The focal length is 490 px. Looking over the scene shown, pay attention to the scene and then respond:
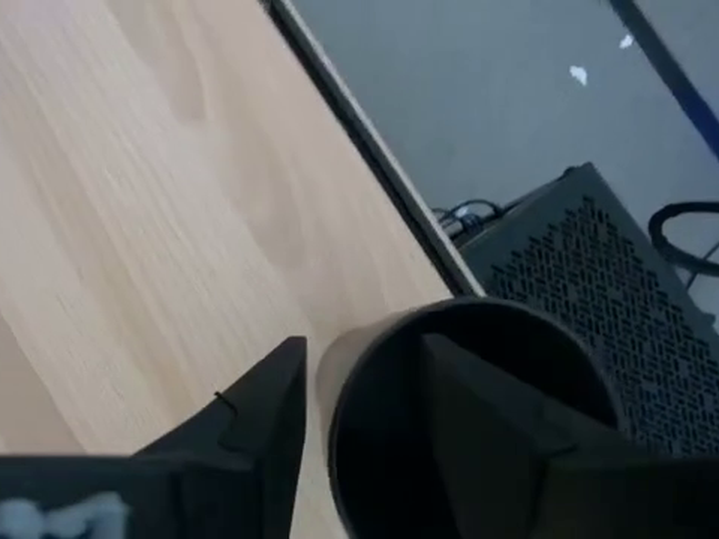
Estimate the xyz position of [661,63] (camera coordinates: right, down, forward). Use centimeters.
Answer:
(78.8, -54.2, 134.1)

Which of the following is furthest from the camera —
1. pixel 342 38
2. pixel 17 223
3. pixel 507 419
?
pixel 342 38

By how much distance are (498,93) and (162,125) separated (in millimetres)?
1167

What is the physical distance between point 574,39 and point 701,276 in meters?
0.681

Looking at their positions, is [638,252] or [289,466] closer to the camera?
[289,466]

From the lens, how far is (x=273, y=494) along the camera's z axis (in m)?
0.066

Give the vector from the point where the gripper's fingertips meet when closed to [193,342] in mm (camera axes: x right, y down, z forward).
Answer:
(-81, 17, 120)

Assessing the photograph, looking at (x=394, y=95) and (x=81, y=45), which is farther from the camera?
(x=394, y=95)

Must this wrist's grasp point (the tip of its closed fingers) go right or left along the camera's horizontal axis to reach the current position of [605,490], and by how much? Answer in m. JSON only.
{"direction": "right", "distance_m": 0.024}

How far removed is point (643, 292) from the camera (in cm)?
65.3

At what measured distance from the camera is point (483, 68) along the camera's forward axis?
1.251 meters

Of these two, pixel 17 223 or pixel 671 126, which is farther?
pixel 671 126

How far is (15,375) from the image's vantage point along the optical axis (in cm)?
25.3

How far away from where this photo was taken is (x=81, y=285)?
0.223 metres

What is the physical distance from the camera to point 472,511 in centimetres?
8.0

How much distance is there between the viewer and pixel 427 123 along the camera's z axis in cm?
121.2

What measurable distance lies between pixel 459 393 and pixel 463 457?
11mm

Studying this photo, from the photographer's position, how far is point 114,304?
8.86 inches

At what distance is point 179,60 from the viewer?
24.3 cm

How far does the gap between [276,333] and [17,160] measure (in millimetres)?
155

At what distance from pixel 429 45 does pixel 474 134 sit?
0.250 metres

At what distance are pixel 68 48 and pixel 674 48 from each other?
5.107 feet

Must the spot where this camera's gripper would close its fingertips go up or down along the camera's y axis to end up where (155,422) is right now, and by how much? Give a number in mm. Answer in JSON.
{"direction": "down", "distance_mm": 55}

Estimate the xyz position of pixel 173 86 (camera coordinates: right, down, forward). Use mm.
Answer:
(-97, -95, 241)

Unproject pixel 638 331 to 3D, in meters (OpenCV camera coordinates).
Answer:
(0.352, 0.079, 0.646)

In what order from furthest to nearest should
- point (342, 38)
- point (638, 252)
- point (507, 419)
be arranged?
point (342, 38)
point (638, 252)
point (507, 419)

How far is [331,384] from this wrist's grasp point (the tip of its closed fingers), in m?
0.135
